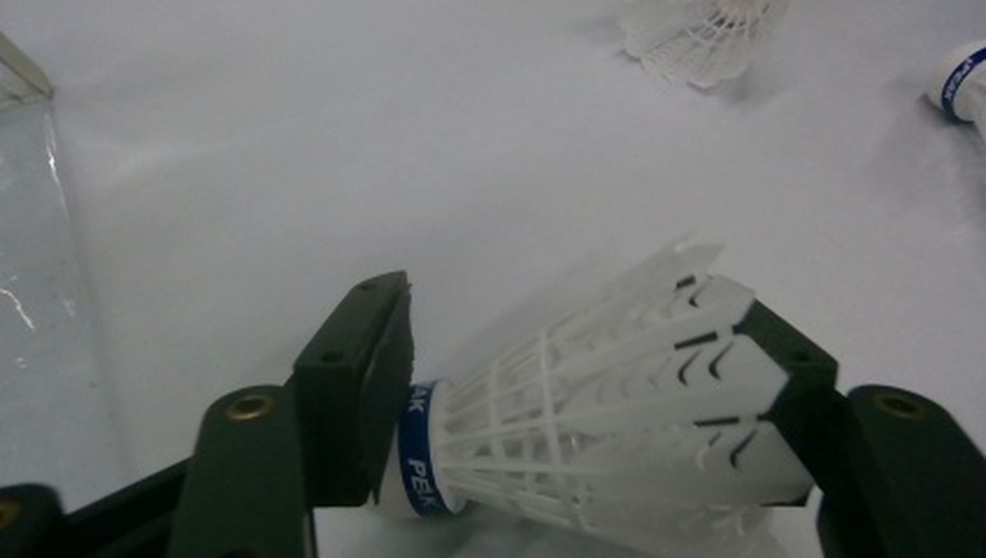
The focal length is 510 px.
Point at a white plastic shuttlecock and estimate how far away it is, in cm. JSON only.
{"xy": [694, 38], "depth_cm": 22.5}
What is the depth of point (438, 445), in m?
0.080
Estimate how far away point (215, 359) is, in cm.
13.5
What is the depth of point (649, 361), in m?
0.076
